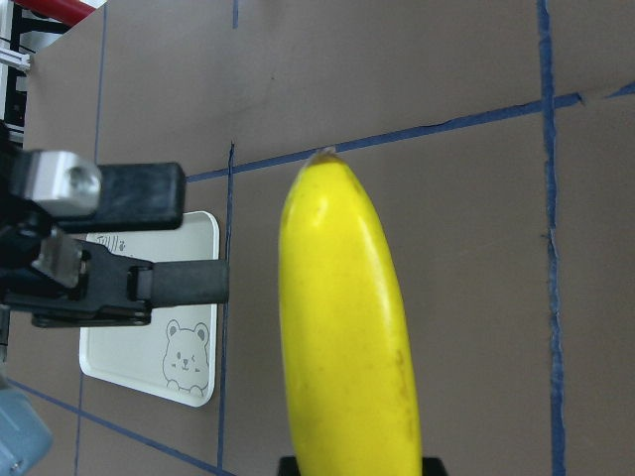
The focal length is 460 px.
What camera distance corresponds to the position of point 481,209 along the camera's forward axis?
408 millimetres

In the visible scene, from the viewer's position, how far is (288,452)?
524 mm

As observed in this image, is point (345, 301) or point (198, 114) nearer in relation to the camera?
point (345, 301)

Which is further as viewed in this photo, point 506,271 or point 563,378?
point 506,271

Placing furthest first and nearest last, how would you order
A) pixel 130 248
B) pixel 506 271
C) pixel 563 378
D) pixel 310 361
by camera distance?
pixel 130 248
pixel 506 271
pixel 563 378
pixel 310 361

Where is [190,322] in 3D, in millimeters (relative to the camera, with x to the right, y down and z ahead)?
(-184, 123, 656)

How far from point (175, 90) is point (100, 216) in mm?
591

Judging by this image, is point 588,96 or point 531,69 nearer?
point 588,96

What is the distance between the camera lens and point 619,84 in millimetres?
349

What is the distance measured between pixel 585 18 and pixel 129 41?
763 mm

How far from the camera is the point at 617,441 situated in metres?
0.331

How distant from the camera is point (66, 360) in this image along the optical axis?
0.893 m

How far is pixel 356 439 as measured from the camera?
0.406 ft

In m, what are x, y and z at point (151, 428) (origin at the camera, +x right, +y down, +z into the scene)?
(-0.253, 0.292, 0.694)

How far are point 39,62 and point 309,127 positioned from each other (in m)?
0.948

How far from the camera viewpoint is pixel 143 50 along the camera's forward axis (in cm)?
80.9

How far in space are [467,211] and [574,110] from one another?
116 millimetres

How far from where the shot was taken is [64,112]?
39.52 inches

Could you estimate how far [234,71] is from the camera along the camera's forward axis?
2.112ft

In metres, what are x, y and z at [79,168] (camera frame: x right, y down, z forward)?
(-0.099, -0.028, 0.190)

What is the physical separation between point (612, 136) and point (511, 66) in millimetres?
105

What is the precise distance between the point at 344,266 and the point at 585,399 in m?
0.309

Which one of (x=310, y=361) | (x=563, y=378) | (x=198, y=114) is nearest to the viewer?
(x=310, y=361)
